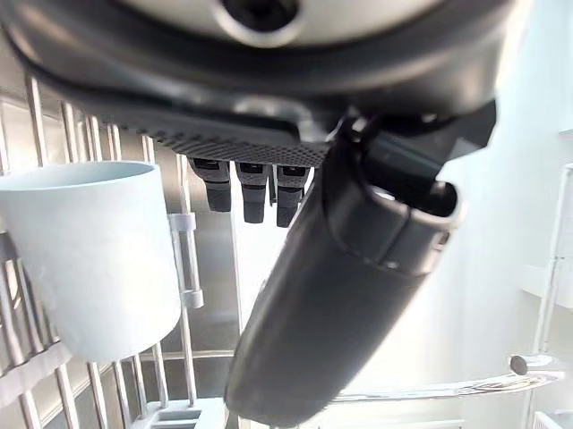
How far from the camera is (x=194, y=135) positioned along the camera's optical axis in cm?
6.0

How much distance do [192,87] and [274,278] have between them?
46 millimetres

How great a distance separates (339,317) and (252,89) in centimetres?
5.1

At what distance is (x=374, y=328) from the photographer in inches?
2.56

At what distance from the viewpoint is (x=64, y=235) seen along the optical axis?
138mm

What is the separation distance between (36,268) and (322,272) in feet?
0.548

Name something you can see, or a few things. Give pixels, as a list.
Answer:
- pale blue cup [90,251]

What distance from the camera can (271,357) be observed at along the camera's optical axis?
0.075 m

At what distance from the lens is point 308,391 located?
0.076 meters

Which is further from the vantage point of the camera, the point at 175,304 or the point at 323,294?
the point at 175,304

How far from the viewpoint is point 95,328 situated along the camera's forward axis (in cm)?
15.4

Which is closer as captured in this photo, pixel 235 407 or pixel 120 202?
pixel 235 407

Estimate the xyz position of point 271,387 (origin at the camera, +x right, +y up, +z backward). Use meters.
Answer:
(-0.008, -0.047, -0.079)

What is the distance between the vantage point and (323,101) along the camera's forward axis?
47 mm

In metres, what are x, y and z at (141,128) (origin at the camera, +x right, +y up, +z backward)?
(-0.033, 0.020, -0.056)

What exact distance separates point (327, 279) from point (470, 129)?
0.042m

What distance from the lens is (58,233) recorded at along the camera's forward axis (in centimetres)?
13.8

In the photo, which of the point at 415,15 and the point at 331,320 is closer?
the point at 415,15
